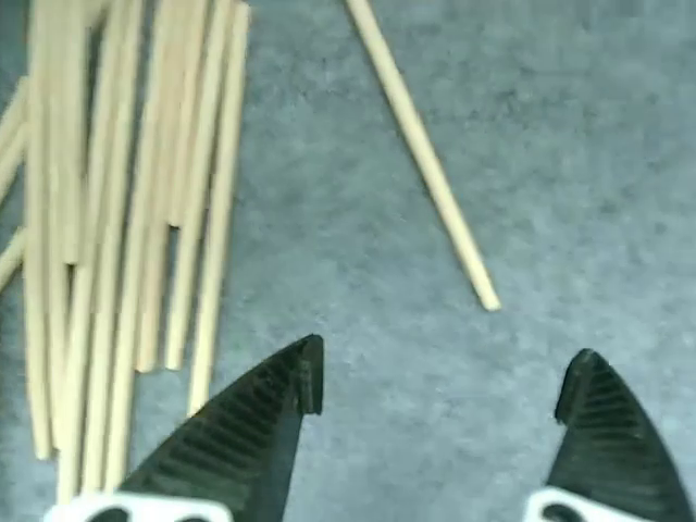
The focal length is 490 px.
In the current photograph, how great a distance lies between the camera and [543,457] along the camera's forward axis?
173mm

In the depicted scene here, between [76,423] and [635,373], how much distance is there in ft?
0.669

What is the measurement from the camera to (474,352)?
0.173 m

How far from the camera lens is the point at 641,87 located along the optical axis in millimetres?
164

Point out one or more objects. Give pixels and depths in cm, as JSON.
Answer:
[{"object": "single chopstick", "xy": [419, 152], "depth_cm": 17.1}]

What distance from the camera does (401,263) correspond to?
0.176 metres

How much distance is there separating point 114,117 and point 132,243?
47 millimetres

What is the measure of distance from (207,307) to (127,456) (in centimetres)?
6.8

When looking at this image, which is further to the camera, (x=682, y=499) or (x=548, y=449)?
(x=548, y=449)

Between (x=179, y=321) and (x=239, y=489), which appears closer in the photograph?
(x=239, y=489)

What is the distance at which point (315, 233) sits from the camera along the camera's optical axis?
0.585ft

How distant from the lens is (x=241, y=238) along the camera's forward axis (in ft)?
0.597

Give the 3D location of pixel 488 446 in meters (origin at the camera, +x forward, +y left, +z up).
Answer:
(0.175, -0.051, -0.065)

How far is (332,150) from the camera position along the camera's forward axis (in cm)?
17.6

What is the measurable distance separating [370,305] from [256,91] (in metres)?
0.088

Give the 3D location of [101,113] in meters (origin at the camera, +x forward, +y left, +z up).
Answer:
(0.183, 0.090, 0.055)

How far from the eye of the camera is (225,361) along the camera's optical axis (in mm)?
184
